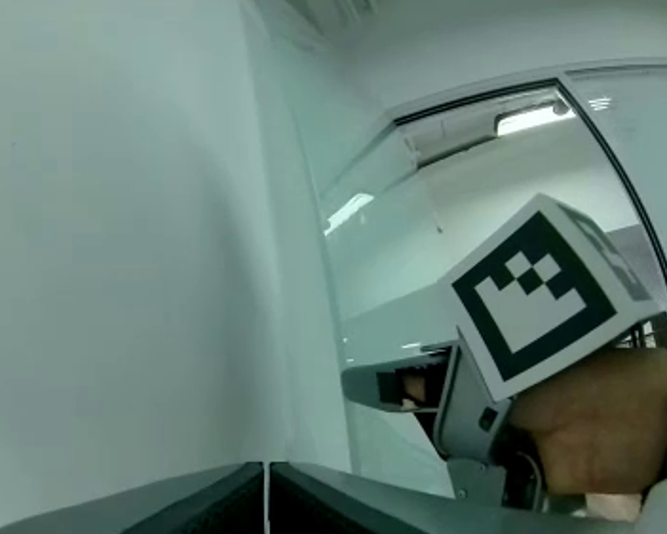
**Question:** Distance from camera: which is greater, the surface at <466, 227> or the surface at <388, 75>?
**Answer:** the surface at <466, 227>

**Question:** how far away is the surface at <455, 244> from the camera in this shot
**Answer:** 2.88 m

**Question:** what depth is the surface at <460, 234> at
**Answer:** 2.89 m

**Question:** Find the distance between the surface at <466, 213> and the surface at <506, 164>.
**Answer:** 0.73 m

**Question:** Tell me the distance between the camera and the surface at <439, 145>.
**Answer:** 3.05 m

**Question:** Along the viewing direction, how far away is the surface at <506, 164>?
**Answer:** 2.93 m

